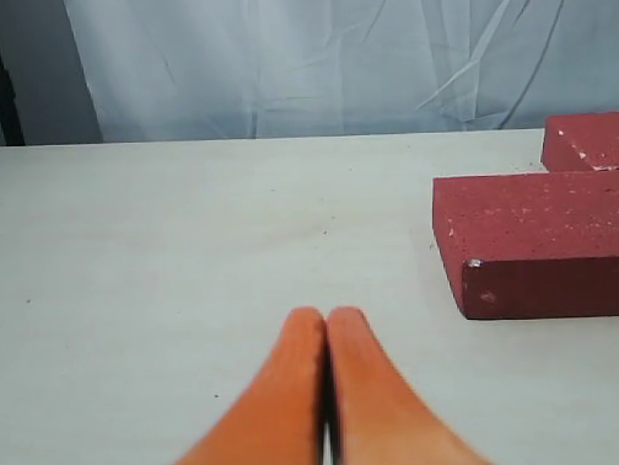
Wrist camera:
Camera distance of point (409, 6)? Answer in cm. Round it.
The range from the camera to point (409, 6) is 65 centimeters.
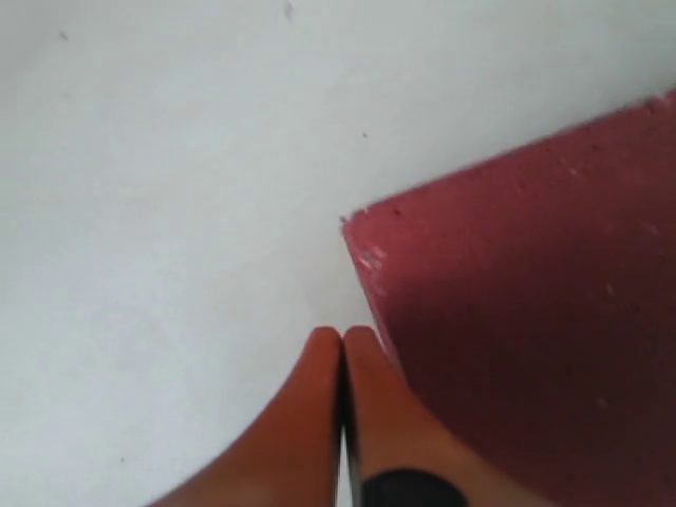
Camera distance of point (58, 269)? Answer in cm. Round it.
The range from the camera to point (58, 269) is 20 centimeters.
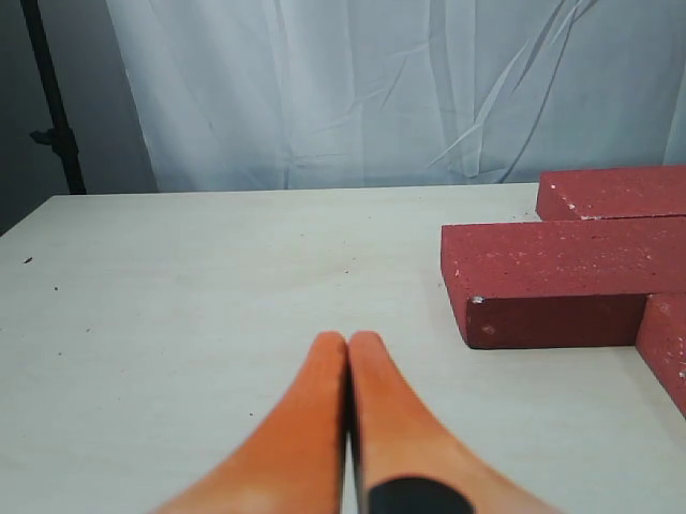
Camera distance of point (56, 333)? Answer in cm. Round it.
The range from the camera to point (56, 333) is 45 centimeters.
